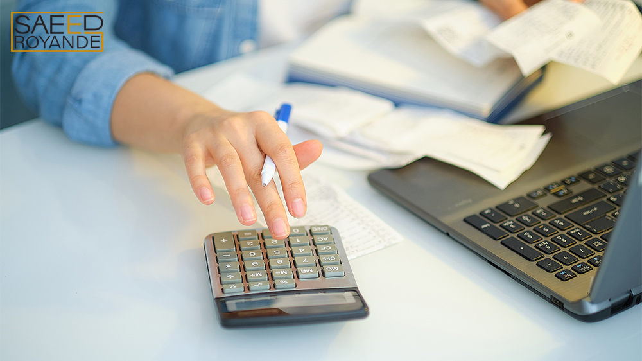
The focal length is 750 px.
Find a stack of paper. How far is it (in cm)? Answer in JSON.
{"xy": [386, 128], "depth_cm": 75.3}
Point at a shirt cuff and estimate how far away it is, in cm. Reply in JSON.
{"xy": [103, 94], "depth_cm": 73.8}
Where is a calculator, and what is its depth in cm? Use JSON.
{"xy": [282, 277], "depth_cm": 54.9}
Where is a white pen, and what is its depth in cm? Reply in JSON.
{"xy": [269, 160], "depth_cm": 60.5}
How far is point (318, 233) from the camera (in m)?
0.598
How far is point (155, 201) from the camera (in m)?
0.667
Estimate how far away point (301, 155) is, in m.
0.617
